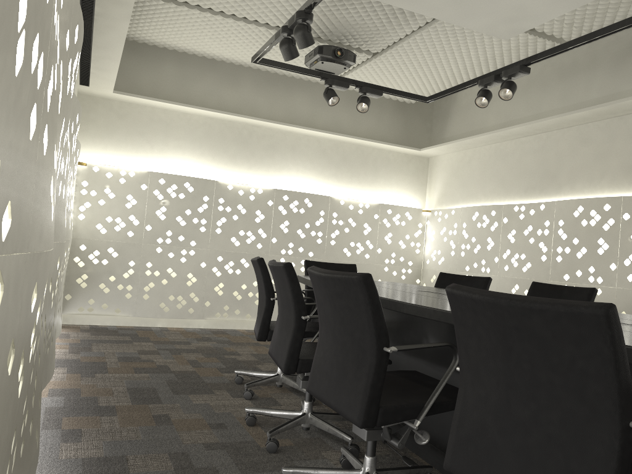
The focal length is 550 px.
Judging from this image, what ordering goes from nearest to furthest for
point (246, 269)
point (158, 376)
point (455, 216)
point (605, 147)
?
point (158, 376), point (605, 147), point (246, 269), point (455, 216)

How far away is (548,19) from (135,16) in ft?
9.74

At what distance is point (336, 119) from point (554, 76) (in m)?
2.14

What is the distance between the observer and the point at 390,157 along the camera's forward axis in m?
6.05

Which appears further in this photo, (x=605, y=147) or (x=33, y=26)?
(x=605, y=147)

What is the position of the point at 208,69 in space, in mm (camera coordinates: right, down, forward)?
(-1026, -1606, 5246)

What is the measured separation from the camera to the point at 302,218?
18.0ft

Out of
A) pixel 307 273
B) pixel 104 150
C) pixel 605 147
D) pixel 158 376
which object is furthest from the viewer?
pixel 104 150

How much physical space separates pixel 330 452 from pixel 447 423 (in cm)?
49

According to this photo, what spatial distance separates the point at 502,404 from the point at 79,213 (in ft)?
14.0

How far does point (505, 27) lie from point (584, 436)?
2601 millimetres

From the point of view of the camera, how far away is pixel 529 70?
336cm

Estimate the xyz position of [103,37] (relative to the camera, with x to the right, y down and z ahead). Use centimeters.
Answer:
(-131, -124, 339)

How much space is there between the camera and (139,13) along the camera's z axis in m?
4.14

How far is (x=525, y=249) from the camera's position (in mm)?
4680

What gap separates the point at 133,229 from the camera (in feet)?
15.9

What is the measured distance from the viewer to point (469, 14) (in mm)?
2932

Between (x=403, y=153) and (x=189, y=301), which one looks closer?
(x=189, y=301)

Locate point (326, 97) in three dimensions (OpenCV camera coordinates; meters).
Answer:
(0.07, -1.00, 3.92)

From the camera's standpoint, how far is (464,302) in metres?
1.25

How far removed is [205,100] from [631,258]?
151 inches

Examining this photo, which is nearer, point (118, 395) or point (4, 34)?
point (4, 34)

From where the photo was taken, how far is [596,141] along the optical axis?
4.22 metres
